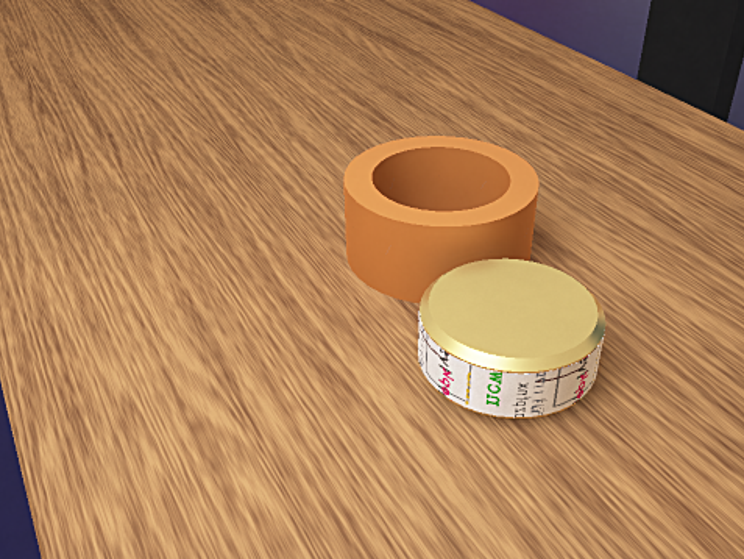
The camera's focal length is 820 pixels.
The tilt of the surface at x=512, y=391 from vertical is 0 degrees.
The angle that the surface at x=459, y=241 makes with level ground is 90 degrees.
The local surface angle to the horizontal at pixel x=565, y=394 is 90 degrees.
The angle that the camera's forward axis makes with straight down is 56 degrees.
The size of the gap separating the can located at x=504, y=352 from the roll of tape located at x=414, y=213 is 0.3in.
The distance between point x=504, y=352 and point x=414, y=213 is 4.0in.
